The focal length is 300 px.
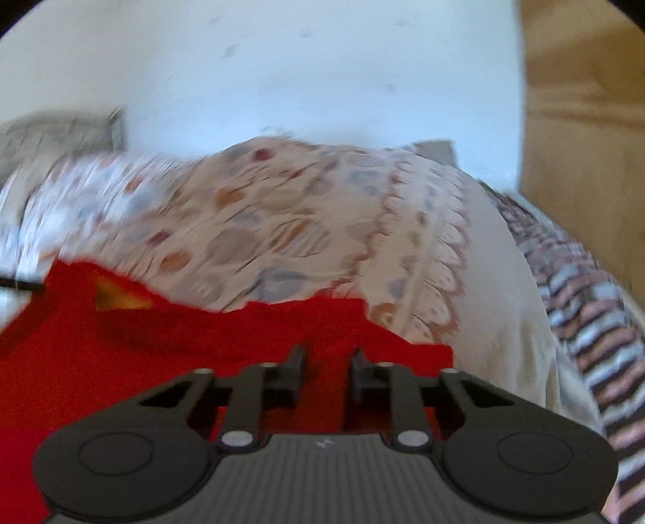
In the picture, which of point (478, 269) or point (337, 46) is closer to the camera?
point (478, 269)

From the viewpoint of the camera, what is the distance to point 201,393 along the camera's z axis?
0.070 m

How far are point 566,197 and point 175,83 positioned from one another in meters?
1.895

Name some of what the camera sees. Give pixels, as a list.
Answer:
- metal headboard (52, 128)
- striped sheet (596, 322)
- garment (161, 346)

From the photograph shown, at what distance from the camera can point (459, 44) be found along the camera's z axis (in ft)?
2.918

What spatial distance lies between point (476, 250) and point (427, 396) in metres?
0.321

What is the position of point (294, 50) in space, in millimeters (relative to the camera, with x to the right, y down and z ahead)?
(-144, -1066, 1077)

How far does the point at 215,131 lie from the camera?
1.362 meters

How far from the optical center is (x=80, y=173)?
0.665 metres

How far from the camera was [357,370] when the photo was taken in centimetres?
10.0

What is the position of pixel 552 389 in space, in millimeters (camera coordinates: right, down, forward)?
(194, 93, 189)

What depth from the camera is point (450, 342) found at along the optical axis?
22.6cm

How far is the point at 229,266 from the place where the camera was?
347 mm

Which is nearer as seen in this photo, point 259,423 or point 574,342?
point 259,423

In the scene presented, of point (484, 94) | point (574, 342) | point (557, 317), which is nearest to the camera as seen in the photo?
point (574, 342)

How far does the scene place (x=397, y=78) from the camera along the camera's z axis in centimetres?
105.1

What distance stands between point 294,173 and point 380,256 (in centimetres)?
28.7

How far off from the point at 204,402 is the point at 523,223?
0.659 metres
